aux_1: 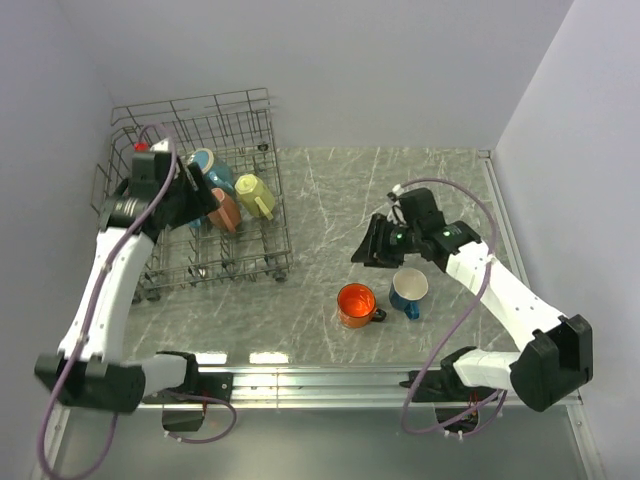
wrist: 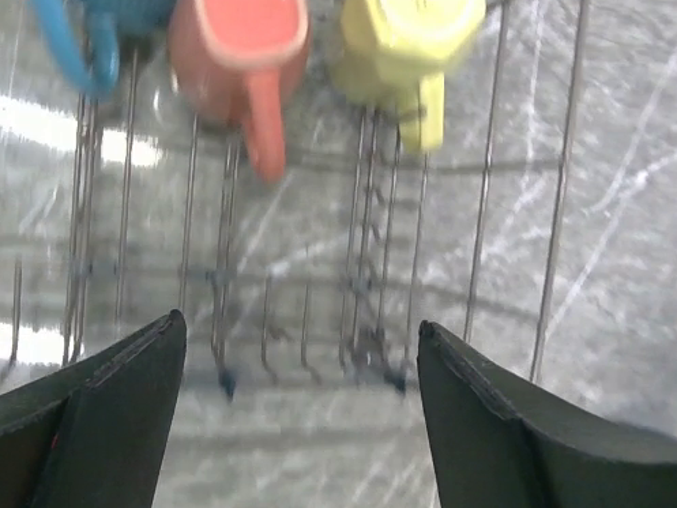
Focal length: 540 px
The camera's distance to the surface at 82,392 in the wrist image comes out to 8.8 cm.
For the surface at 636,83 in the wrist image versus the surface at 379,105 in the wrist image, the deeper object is the surface at 636,83 in the wrist image.
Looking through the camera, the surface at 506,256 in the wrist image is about 48.6 cm away.
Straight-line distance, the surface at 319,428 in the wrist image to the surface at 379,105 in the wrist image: 25.7 cm.
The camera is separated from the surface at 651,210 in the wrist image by 54.8 cm.
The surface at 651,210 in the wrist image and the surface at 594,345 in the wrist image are 15.0 cm apart.
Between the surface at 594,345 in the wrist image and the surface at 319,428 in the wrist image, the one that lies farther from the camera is the surface at 594,345 in the wrist image.
